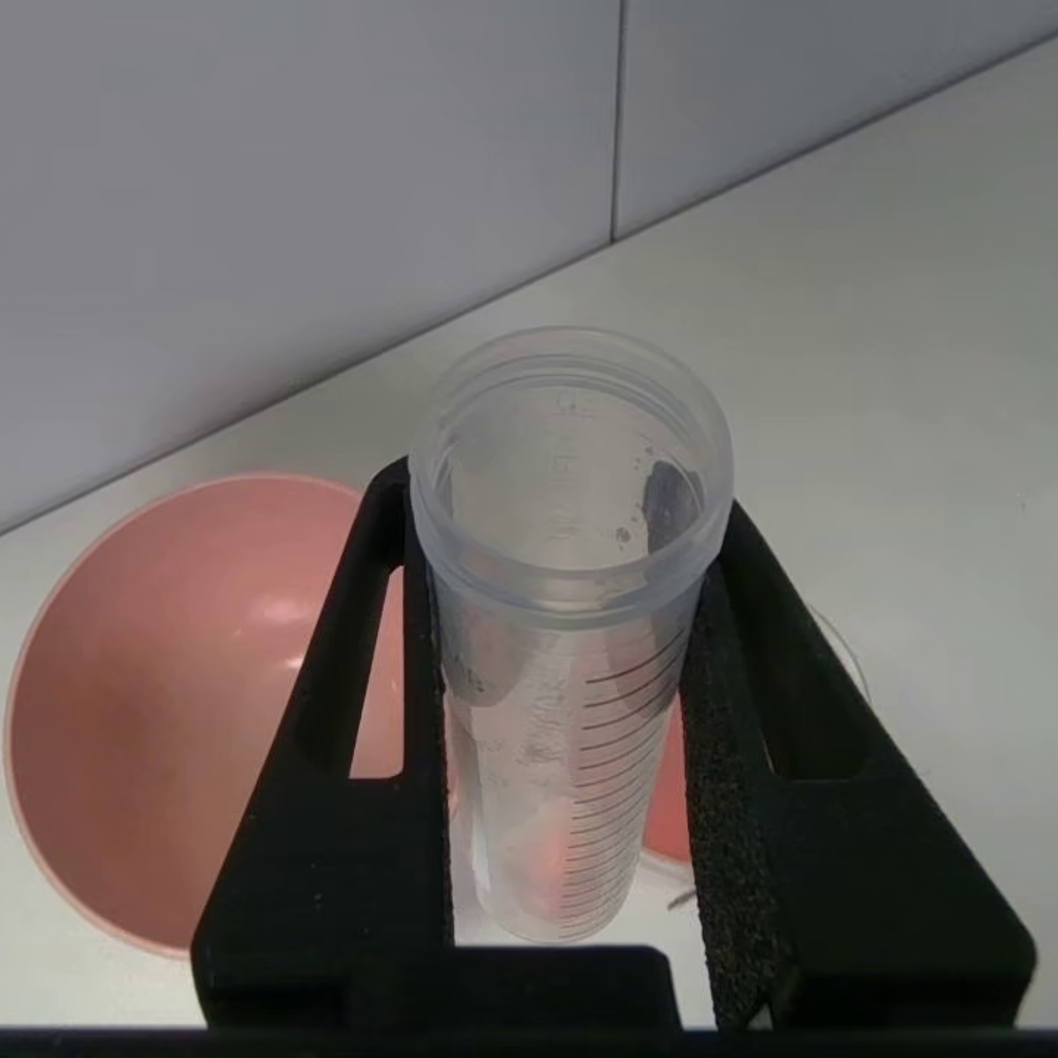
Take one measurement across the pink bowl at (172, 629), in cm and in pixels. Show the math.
True size ≈ 13.6 cm
Opposite edges: (66, 897), (234, 478)
Apparent size = √((234 − 66)² + (897 − 478)²) = 451 px
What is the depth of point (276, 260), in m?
0.34
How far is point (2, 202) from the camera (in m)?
0.27
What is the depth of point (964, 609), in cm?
35.1
